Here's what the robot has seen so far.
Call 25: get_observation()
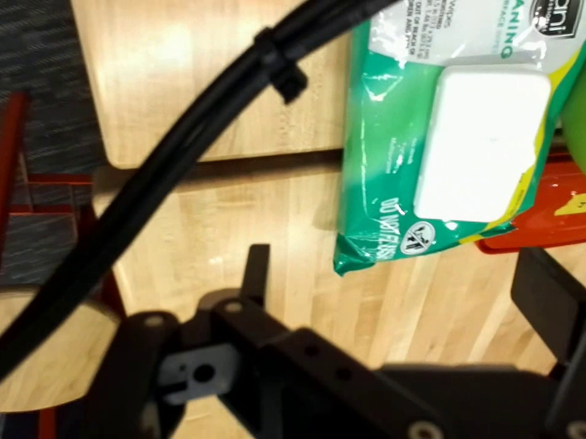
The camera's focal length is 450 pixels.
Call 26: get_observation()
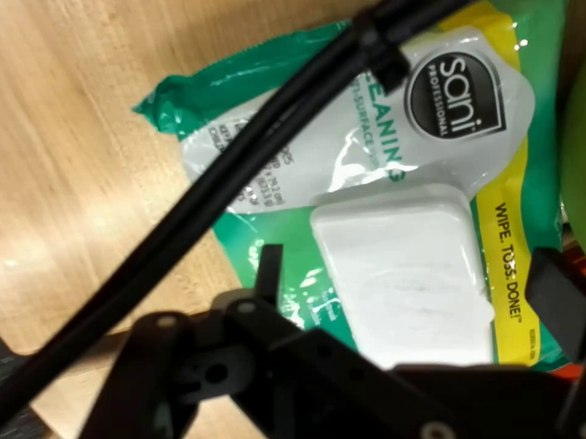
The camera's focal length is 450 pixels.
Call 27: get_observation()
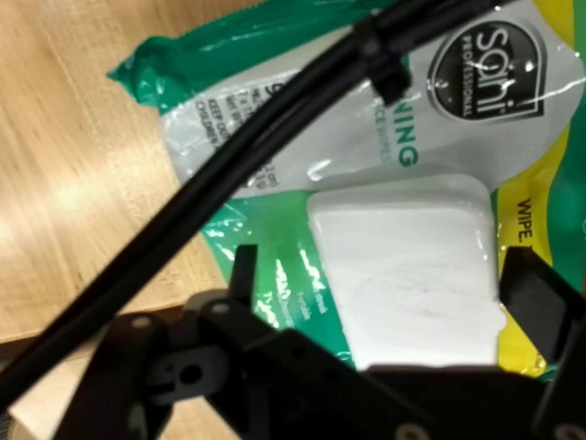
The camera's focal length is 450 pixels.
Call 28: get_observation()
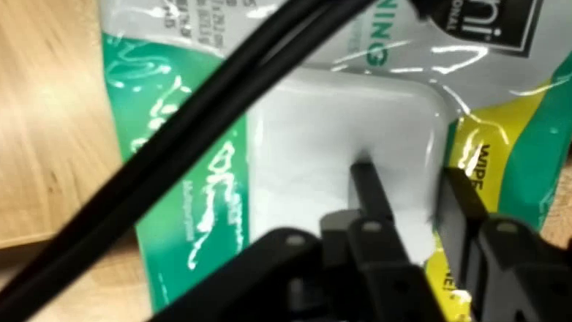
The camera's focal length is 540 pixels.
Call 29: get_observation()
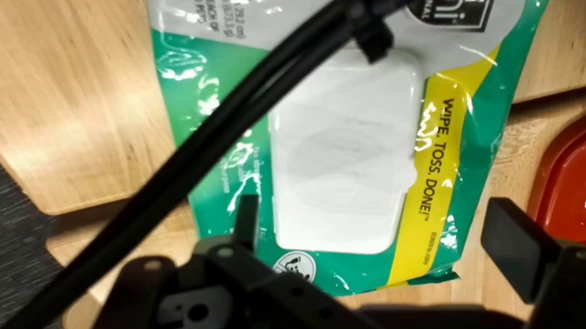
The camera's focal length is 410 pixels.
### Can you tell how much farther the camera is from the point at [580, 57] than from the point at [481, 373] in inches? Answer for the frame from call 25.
6.6

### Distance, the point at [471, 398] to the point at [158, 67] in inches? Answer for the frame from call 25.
9.0

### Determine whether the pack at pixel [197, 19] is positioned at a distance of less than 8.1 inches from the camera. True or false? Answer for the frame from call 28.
true

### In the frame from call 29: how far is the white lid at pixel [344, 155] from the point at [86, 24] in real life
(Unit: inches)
5.0

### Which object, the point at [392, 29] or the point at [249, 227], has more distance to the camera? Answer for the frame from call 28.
point at [249, 227]

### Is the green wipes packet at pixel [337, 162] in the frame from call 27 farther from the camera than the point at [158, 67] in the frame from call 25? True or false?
false

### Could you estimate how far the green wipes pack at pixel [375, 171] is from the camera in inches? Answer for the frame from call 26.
6.6

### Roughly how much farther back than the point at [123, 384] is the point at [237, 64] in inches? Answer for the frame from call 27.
1.8

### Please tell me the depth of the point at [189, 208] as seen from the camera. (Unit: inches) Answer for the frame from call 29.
10.0

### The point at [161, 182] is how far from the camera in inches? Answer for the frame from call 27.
7.7

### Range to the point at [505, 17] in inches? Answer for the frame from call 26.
5.9

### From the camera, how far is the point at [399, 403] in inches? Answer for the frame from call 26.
3.0

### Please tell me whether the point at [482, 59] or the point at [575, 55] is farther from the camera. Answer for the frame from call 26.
point at [575, 55]

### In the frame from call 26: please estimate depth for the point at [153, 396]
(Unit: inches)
3.5

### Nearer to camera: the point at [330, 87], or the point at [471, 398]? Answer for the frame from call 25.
point at [471, 398]

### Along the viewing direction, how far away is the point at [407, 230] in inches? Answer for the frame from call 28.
6.7

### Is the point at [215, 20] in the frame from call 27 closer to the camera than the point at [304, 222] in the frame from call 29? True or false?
true

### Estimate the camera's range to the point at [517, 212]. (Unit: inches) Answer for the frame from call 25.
13.4

